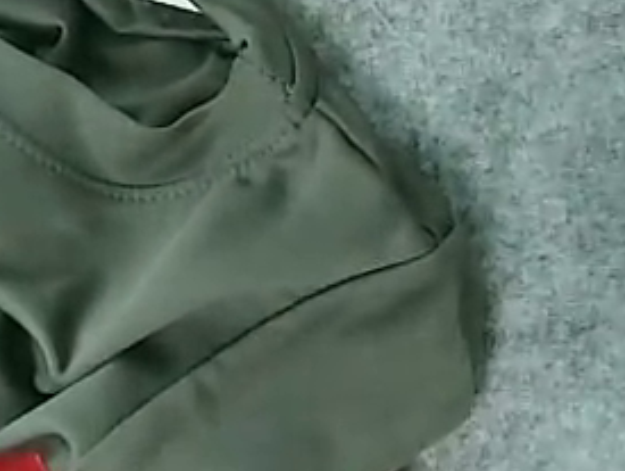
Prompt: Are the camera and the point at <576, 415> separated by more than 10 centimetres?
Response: Yes

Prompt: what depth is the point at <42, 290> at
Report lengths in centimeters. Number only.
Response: 23.9

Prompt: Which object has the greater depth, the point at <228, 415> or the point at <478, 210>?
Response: point at <478, 210>

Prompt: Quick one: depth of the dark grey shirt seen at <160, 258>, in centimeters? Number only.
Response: 24.5

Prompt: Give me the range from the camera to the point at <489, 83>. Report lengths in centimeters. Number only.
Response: 28.0

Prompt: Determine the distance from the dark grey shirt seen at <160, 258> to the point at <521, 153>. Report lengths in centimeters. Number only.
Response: 10.0

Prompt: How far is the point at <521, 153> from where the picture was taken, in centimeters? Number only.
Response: 27.6

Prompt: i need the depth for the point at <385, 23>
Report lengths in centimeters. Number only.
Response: 28.8

